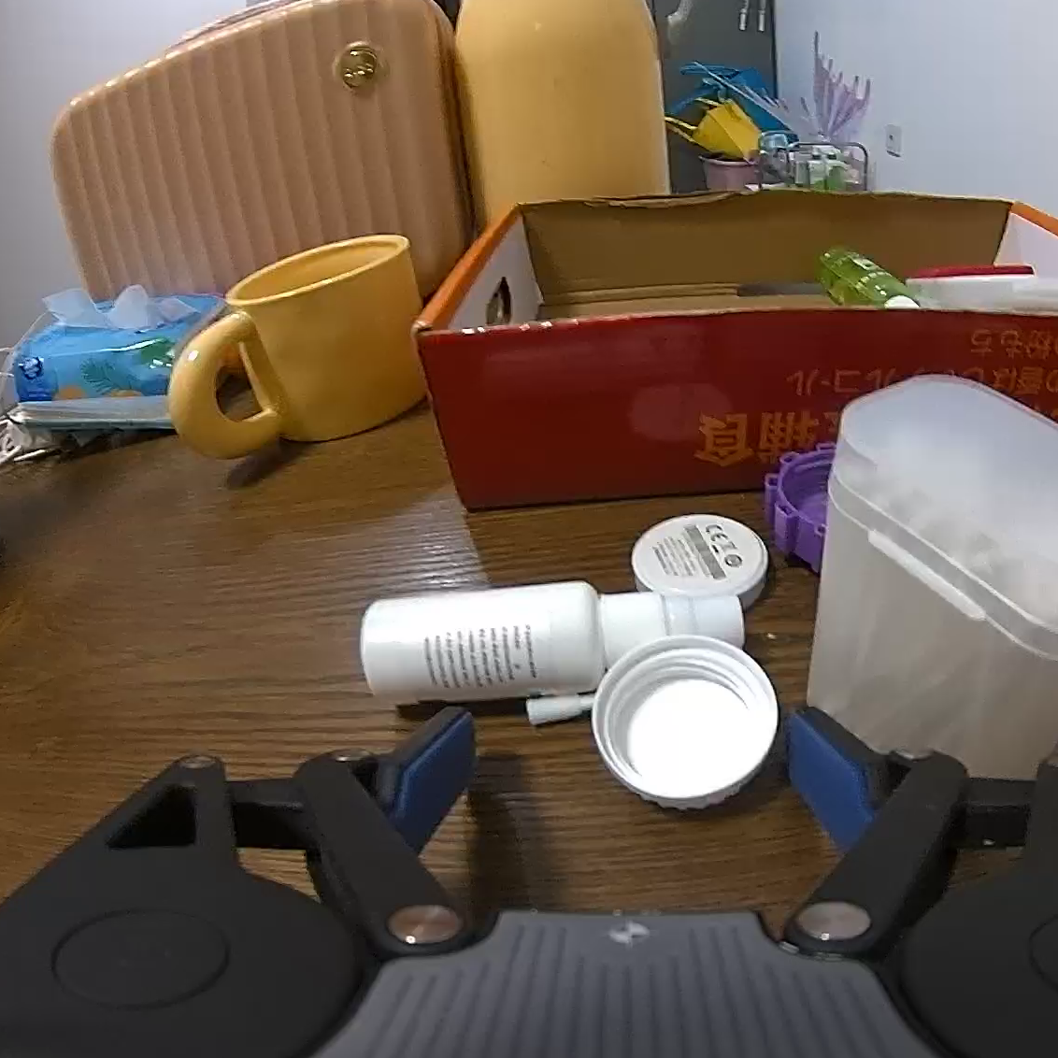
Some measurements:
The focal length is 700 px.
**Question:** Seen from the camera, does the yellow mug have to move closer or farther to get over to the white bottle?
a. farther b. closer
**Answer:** b

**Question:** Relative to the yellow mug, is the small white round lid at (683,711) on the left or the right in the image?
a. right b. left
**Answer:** a

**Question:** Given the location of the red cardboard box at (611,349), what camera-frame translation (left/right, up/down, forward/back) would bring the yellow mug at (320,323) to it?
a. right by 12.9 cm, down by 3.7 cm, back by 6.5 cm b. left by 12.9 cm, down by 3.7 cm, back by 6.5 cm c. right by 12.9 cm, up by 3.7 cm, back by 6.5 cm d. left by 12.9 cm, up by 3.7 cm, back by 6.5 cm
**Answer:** a

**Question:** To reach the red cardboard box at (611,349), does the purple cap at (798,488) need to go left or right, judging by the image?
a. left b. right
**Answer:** a

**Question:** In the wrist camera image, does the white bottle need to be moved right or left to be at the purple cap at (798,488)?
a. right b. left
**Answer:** a

